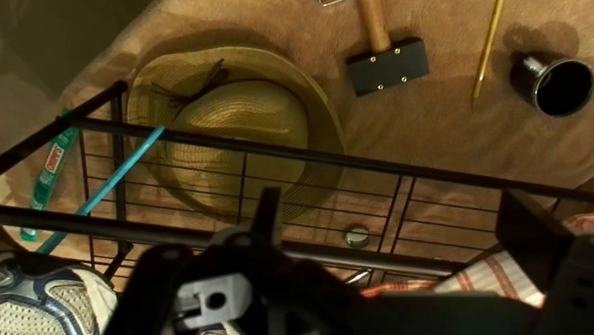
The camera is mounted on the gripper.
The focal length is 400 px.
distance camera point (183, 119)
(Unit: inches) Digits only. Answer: 18.8
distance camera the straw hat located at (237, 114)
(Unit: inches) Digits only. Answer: 18.6
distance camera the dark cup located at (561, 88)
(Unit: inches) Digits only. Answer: 19.2
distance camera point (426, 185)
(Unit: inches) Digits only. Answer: 24.8
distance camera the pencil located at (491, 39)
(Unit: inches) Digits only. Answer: 20.2
